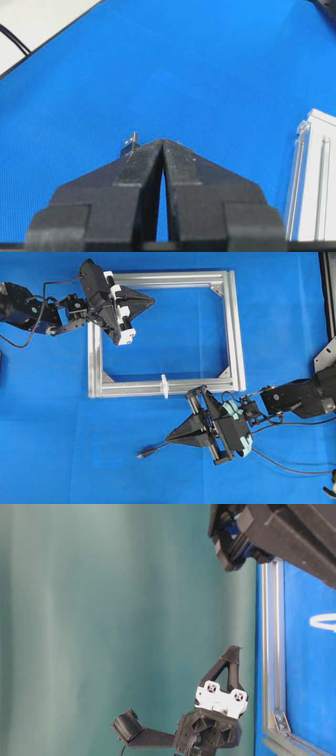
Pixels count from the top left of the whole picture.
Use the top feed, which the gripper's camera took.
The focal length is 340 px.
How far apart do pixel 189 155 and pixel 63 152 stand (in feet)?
0.563

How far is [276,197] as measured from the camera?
11.15 inches

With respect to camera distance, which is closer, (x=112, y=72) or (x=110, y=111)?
(x=110, y=111)

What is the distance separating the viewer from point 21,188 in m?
0.243

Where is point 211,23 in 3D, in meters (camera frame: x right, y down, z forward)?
(0.061, -0.142, 0.450)

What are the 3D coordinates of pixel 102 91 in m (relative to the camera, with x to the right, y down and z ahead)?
(-0.060, -0.037, 0.324)

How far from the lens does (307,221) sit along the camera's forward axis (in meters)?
0.243

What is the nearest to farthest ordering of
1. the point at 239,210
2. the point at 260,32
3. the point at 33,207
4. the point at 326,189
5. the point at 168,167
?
the point at 239,210 < the point at 168,167 < the point at 33,207 < the point at 326,189 < the point at 260,32

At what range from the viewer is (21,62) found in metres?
0.330

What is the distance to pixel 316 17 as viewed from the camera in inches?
20.70

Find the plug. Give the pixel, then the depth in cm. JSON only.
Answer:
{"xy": [130, 143], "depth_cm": 27.6}

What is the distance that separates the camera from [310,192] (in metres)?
0.260

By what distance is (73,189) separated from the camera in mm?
91

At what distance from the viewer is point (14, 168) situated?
25.3cm

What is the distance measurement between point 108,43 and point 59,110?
115 mm

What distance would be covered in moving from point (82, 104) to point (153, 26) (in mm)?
160

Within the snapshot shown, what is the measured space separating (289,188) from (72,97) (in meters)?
0.206

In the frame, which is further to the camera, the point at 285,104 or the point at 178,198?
the point at 285,104
